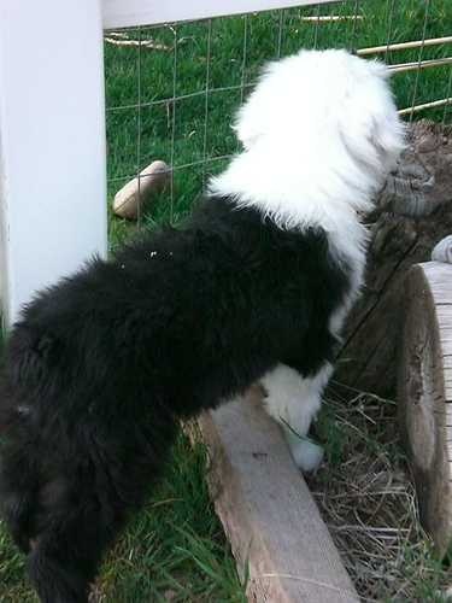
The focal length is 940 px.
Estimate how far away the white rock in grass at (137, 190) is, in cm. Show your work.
Edges: (165, 162), (117, 216)
Real span ≈ 29.7 cm
Span in the image = √((165 − 117)² + (216 − 162)²) = 72 px
Distance from the camera = focal length × real span ÷ span in the image = 940 × 29.7 ÷ 72 = 387.8 cm
